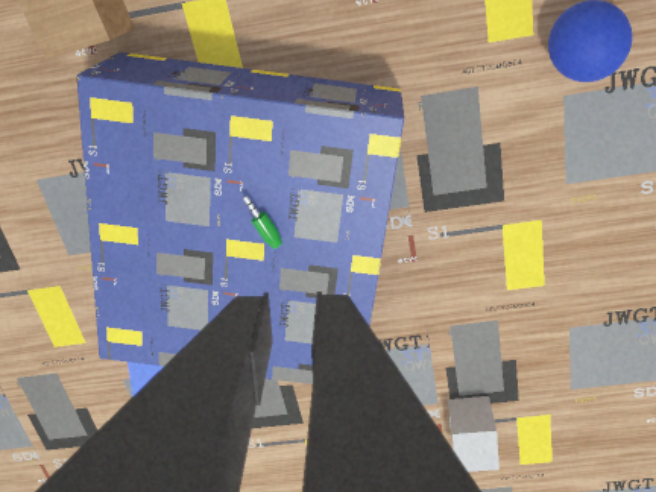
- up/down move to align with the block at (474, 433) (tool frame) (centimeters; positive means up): -27
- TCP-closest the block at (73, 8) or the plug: plug
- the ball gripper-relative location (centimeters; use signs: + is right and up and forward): [+13, +1, +25]
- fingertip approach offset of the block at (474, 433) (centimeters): 27
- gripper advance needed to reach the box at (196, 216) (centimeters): 24
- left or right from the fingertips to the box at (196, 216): left
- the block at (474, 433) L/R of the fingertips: right
